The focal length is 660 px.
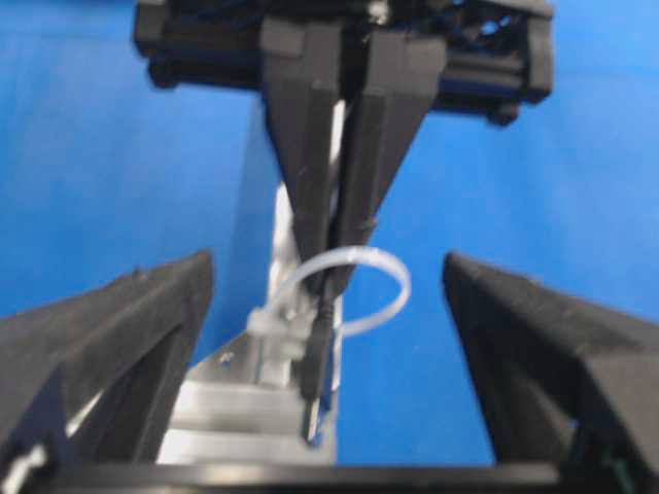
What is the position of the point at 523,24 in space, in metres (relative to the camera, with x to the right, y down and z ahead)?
(0.063, -0.067, 0.200)

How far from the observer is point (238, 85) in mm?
218

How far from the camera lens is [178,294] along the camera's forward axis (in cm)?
12.5

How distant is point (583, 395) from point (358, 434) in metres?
0.187

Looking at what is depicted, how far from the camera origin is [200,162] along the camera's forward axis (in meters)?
0.346

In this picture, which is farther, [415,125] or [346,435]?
[346,435]

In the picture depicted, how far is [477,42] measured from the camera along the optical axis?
0.669ft

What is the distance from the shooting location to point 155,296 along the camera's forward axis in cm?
11.2

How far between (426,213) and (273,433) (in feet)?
0.494

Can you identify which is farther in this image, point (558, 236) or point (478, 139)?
point (478, 139)

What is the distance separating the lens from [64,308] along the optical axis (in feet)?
0.323

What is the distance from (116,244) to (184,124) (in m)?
0.090

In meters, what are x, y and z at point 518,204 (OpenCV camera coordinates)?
(0.104, -0.020, 0.342)

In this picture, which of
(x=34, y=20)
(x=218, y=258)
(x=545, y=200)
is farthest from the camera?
(x=34, y=20)

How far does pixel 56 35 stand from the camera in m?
0.409

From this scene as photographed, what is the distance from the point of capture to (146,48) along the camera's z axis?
0.636ft

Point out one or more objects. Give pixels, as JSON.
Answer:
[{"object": "plug", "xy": [314, 360]}]

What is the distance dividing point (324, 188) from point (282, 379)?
3.12 inches
